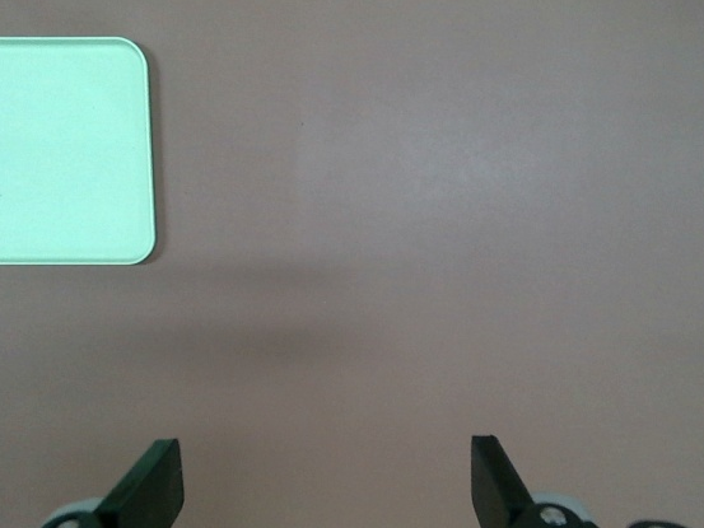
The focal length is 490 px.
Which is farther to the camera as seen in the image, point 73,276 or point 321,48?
point 73,276

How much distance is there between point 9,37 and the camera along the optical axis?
579 mm

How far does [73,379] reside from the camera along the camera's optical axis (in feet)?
2.061

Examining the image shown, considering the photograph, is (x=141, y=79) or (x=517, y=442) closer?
(x=141, y=79)

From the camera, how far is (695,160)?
572 millimetres

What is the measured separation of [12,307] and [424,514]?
1.927 ft

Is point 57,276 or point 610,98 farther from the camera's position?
point 57,276

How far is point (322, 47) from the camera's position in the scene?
0.572 m

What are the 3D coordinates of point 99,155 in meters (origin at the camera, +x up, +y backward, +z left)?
(0.130, -0.592, 0.302)

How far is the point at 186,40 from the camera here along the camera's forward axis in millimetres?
576

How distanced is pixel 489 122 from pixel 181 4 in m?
0.384

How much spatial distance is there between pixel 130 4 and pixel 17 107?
182 mm

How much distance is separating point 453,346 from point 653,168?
1.045 ft

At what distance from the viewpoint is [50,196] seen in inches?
23.53

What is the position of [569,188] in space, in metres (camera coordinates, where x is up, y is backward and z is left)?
(0.090, -0.581, -0.260)

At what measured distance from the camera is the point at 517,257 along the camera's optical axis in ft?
1.943

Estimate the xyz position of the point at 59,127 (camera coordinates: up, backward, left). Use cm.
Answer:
(16.3, -58.9, 34.9)

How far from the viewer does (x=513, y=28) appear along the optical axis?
562 millimetres

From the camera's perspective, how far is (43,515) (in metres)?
0.648

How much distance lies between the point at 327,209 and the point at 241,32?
22.8cm

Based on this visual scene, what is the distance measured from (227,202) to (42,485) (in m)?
0.448
